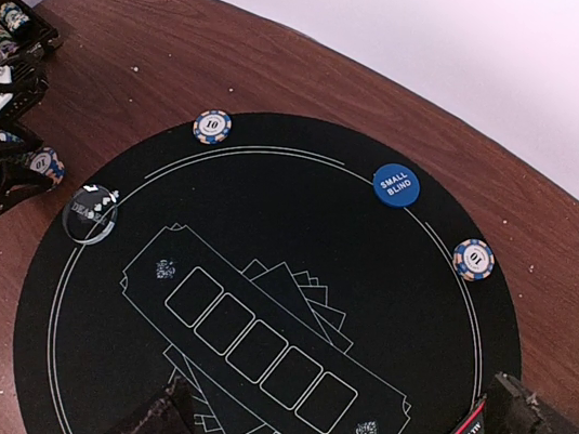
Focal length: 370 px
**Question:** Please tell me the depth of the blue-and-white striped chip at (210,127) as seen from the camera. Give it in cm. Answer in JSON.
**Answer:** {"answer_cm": 36.0}

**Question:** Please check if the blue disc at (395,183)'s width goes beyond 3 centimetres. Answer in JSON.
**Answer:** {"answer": true}

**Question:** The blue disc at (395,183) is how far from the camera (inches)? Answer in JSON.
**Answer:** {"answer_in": 14.4}

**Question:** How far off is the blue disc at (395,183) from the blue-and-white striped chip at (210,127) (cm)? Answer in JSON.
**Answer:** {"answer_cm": 19.9}

